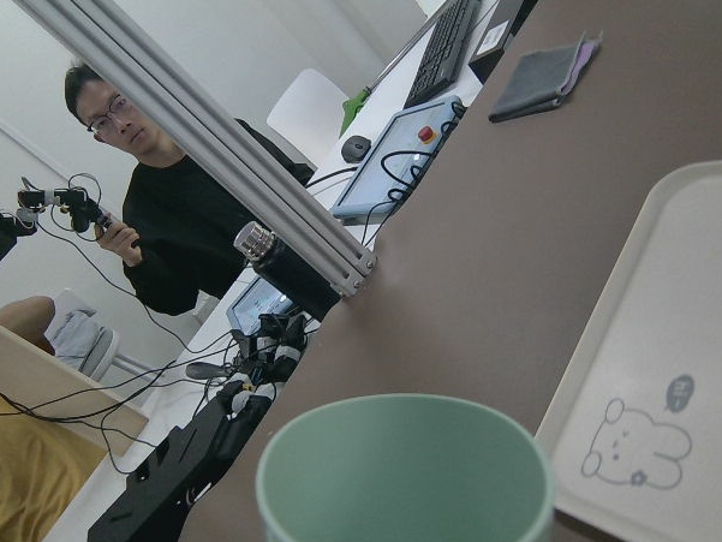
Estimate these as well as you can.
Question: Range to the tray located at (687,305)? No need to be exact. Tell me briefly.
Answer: Approximately 0.41 m.

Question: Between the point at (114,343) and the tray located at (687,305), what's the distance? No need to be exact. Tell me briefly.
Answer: Just about 2.05 m.

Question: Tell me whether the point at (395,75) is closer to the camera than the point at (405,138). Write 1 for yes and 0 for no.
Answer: 0

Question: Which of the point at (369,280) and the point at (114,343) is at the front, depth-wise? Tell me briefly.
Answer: Looks like the point at (369,280).

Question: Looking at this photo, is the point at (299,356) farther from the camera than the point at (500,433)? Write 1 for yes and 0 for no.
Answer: 1

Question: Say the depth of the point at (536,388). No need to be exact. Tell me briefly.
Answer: It's 0.46 m away.

